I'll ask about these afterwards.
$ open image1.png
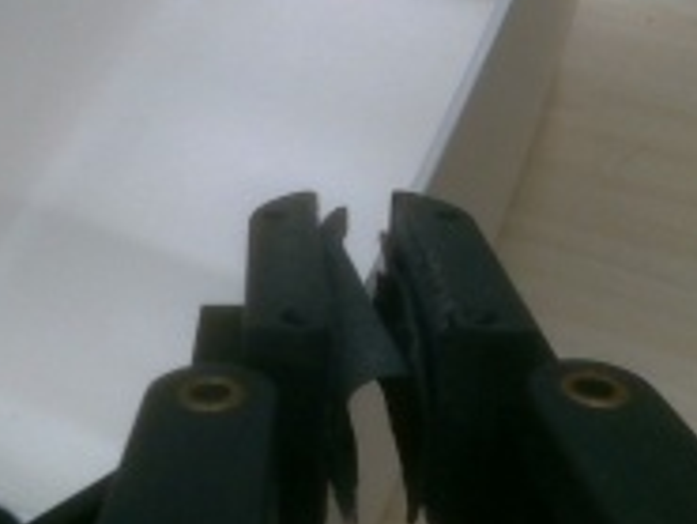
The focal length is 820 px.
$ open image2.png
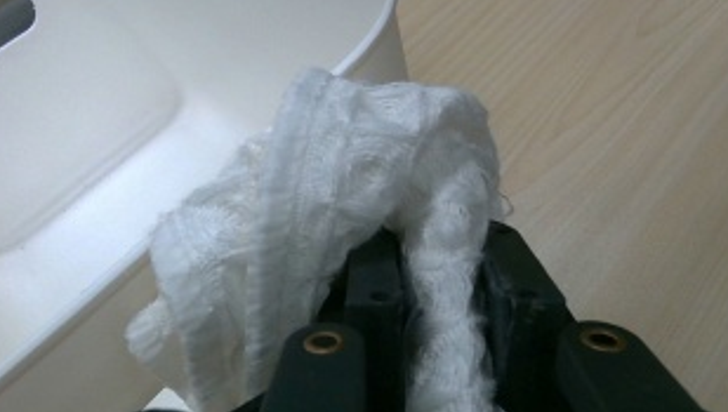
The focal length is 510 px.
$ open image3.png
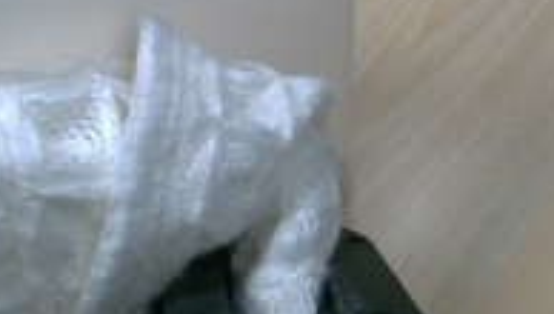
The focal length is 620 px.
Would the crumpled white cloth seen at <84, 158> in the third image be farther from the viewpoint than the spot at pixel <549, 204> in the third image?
No
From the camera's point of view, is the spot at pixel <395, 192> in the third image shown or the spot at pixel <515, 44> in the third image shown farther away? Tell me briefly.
The spot at pixel <515, 44> in the third image shown sits farther back.
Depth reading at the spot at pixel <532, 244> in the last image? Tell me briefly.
Close to 172 mm.
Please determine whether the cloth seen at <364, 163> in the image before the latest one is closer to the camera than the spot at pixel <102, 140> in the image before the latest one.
Yes
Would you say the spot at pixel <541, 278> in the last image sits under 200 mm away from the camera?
Yes
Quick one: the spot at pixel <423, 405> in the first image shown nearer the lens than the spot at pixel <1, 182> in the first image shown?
Yes
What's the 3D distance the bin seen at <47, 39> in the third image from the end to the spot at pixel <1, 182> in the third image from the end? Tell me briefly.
The distance is about 56 mm.
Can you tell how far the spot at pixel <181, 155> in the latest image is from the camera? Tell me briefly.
I'd say 80 mm.
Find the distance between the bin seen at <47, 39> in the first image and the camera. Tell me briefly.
About 290 mm.
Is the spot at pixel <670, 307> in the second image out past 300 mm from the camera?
No
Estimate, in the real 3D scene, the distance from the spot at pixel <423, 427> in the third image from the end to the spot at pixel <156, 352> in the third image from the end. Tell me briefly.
roughly 194 mm
